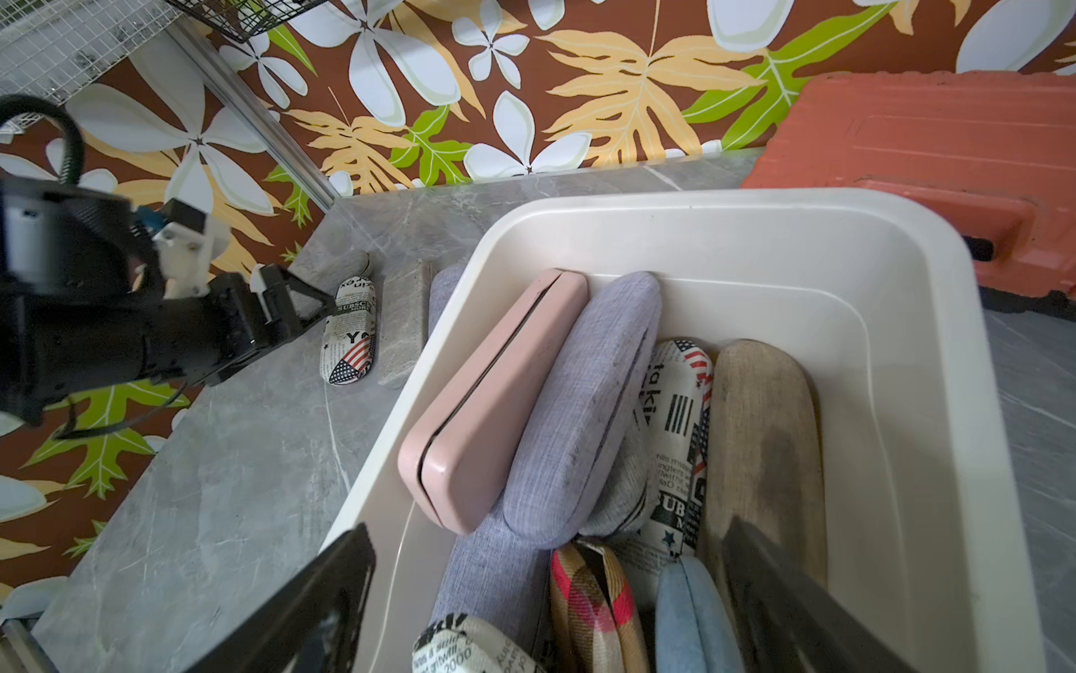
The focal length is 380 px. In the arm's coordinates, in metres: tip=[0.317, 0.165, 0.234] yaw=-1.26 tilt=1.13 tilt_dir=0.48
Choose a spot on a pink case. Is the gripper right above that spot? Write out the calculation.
Pink case: pixel (457, 450)
Spot straight below the gripper: (609, 586)
Error right in the picture ≈ -0.054 m
Error up in the picture ≈ 0.046 m
Picture right, in the arm's axes = (cos(yaw), sin(yaw)) = (cos(-1.26), sin(-1.26)) = (0.306, -0.952)
Picture up, in the arm's axes = (-sin(yaw), cos(yaw)) = (0.952, 0.306)
Move = error right × picture right + error up × picture up = -0.054 × (0.306, -0.952) + 0.046 × (0.952, 0.306) = (0.027, 0.065) m
Target = tip + move = (0.317, 0.165) + (0.027, 0.065) = (0.344, 0.230) m
Length of the move = √(0.027² + 0.065²) = 0.070 m
Lined up (within 0.02 m)? 0.070 ≥ 0.02, so no
